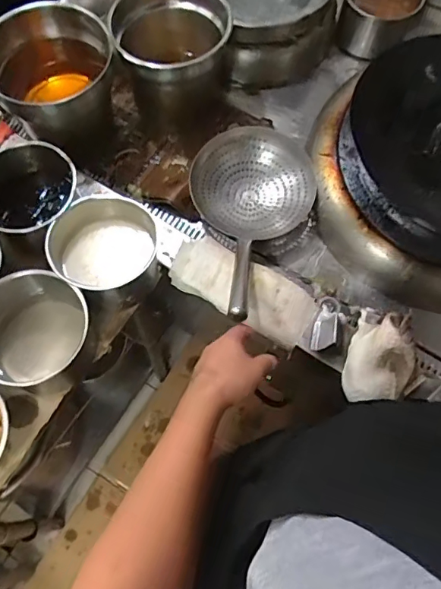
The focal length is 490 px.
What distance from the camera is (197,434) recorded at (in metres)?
0.481

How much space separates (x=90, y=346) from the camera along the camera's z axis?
76.9 cm

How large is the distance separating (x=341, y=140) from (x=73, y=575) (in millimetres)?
1202

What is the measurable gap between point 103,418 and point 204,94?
0.852 m

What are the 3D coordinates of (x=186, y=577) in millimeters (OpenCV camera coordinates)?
(-27, 218, 383)

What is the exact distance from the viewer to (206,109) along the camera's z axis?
3.129ft

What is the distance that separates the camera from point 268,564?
0.210m

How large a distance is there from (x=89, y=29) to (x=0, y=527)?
37.23 inches

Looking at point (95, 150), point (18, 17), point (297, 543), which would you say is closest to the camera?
point (297, 543)

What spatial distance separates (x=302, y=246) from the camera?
89.6 cm

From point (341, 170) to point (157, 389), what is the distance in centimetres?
84.9

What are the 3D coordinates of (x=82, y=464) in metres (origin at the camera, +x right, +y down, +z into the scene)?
(-0.358, 0.440, 1.264)

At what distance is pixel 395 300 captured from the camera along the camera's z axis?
87.2 centimetres

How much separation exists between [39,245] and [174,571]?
1.903ft

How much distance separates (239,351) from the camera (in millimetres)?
557

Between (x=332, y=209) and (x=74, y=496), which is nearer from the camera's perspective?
(x=332, y=209)

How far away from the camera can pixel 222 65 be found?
0.897 metres

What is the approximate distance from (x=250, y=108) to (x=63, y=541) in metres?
1.151

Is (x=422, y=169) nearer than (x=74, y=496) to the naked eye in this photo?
Yes

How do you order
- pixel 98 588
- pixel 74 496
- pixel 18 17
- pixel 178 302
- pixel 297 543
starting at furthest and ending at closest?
pixel 74 496 → pixel 178 302 → pixel 18 17 → pixel 98 588 → pixel 297 543

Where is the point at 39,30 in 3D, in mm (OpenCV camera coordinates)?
(-317, -463, 836)

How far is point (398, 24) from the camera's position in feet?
3.059
